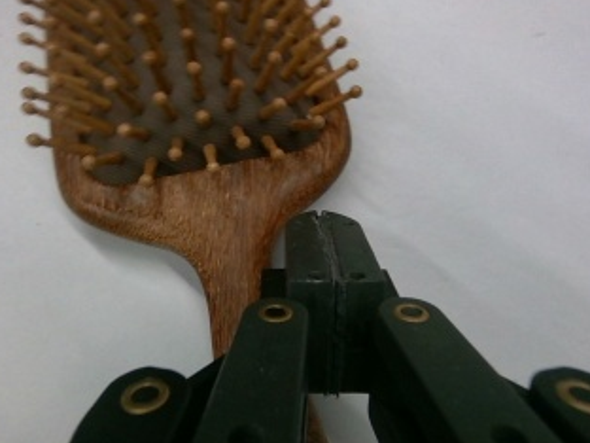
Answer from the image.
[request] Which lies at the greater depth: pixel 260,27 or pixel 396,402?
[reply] pixel 260,27
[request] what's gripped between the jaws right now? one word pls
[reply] Nothing
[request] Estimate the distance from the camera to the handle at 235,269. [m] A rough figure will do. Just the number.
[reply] 0.09
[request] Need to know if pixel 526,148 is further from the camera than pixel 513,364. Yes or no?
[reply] Yes.
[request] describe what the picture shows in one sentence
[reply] A brown wooden hairbrush with ball-tipped bristles lies on a white surface, with a dark gripper's closed jaws in front of its handle.
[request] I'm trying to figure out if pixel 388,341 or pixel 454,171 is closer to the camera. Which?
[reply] pixel 388,341
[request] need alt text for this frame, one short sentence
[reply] A wooden paddle hairbrush on a white surface behind closed dark gripper jaws.
